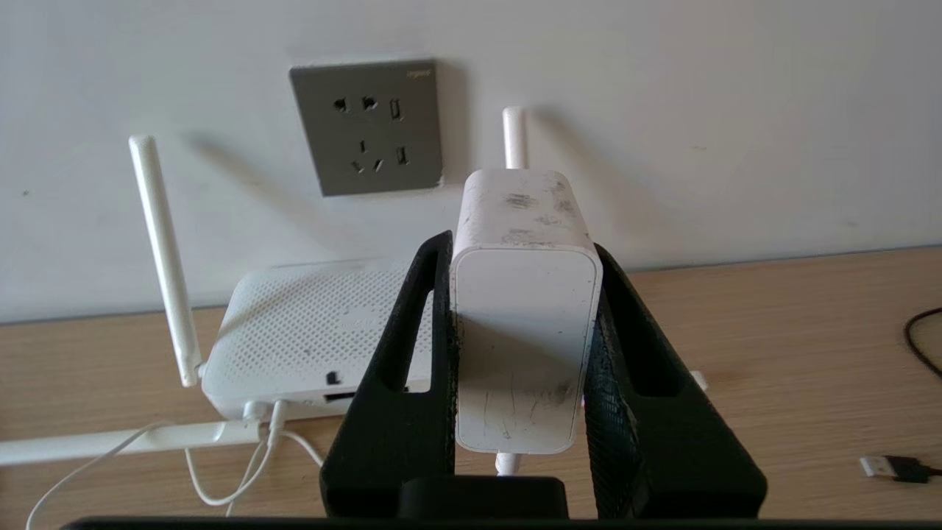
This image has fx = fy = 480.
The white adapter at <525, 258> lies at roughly 87 millimeters from the camera.
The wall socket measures 82 millimeters across.
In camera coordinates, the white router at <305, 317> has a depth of 334 millimeters.
